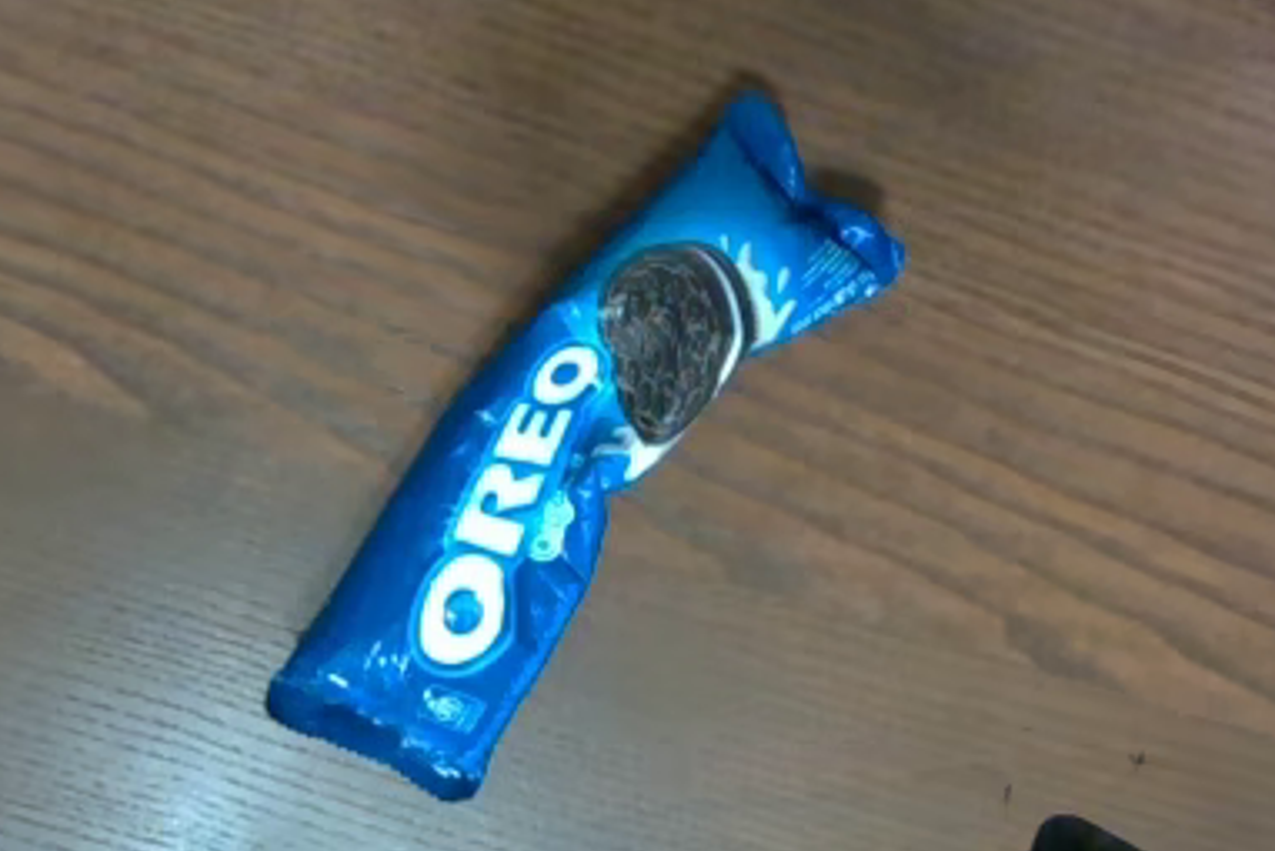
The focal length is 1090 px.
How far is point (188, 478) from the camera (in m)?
0.294
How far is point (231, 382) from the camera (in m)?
0.292
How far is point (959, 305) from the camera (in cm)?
29.4
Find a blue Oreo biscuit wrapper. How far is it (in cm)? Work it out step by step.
Position in the image: (582, 438)
Edge pixels: (340, 746), (804, 181)
Span in the image = √((804 - 340)² + (746 - 181)²) = 731 px
Actual span ≈ 18.7 cm
Distance = focal length × actual span / span in the image = 1090 × 18.7 / 731 = 27.9 cm
